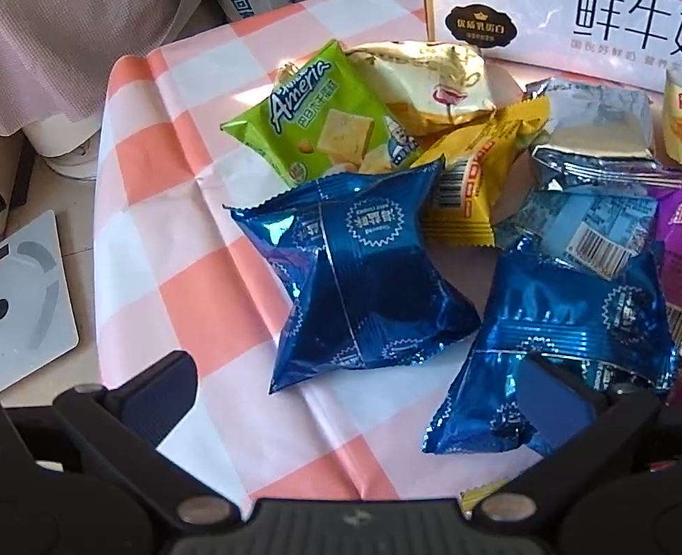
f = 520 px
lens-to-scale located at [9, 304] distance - 25 inches
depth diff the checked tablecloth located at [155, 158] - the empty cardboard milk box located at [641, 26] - 3 inches
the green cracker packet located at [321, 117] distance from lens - 9 inches
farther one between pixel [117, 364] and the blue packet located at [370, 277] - Pixel [117, 364]
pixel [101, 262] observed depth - 11 inches
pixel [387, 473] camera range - 8 inches
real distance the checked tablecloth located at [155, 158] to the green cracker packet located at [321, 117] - 5 inches
